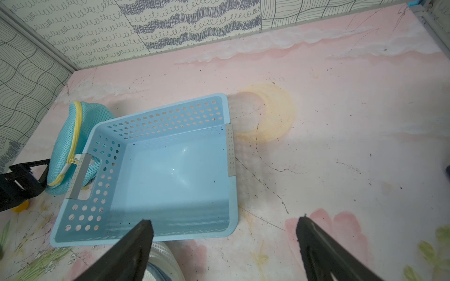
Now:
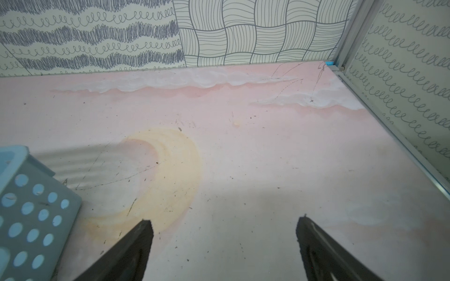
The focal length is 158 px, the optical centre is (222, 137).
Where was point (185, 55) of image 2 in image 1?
[262, 20]
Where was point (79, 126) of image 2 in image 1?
[205, 86]
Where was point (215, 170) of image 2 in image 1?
[304, 107]
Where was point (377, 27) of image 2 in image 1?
out of view
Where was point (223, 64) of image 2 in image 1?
[295, 22]
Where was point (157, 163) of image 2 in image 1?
[265, 105]
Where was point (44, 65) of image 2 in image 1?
[159, 45]
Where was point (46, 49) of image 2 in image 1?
[162, 33]
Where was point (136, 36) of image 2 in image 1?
[225, 11]
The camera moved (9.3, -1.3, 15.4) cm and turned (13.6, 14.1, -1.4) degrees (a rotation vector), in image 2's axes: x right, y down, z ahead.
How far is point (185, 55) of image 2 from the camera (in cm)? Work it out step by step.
In image 1: (262, 20)
Lens distortion: small, but non-square pixels can throw off triangulation
Depth ~ 39.4 cm
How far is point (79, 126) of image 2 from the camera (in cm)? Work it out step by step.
In image 1: (205, 86)
Lens distortion: small
Without the rotation = (205, 86) rotated by (-13.6, -14.1, 1.4) degrees = (166, 123)
Disparity in x = 166 - 79 = 87 px
Pixels from centre = 166 - 222 = -56 px
Depth = (focal length * move right - pixels from centre * move ahead) / disparity = (158 * 9.3 - (-56) * 15.4) / 87 = (1469.4 - (-862.4)) / 87 = 2331.8 / 87 = 26.8 cm
